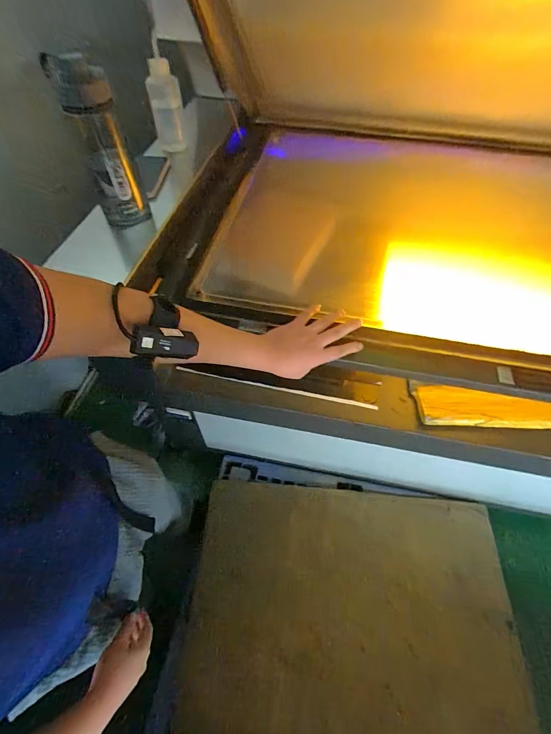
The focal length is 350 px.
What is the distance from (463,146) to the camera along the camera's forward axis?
3.344 feet

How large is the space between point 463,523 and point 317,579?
0.589 metres

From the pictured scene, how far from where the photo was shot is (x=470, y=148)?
3.348 feet

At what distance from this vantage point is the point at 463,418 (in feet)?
2.513

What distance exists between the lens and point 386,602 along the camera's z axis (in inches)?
44.02

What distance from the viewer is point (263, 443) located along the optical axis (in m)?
1.314

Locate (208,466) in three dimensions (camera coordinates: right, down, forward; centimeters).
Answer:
(-27.1, 40.7, 140.8)

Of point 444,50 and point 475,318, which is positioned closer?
point 444,50

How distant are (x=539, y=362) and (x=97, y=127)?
2.647ft

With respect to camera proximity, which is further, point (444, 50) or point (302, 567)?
point (302, 567)

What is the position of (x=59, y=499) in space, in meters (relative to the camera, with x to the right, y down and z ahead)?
(-0.274, 0.168, 0.438)

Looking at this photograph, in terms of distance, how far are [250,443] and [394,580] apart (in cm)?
66.5

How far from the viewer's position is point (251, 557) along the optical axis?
1243 millimetres

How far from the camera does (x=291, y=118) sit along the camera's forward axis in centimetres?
103.6

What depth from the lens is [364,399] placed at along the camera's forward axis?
814mm

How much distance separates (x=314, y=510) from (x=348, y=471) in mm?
192

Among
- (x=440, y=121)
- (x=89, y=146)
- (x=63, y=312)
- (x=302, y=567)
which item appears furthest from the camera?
(x=302, y=567)

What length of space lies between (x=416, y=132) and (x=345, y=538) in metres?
1.339

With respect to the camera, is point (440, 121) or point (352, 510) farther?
point (352, 510)

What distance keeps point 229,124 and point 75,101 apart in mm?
738

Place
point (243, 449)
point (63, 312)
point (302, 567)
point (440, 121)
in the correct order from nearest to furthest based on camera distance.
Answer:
point (63, 312)
point (440, 121)
point (302, 567)
point (243, 449)

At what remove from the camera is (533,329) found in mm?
1057

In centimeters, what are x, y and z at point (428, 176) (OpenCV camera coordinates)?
(46.7, -58.0, 105.4)
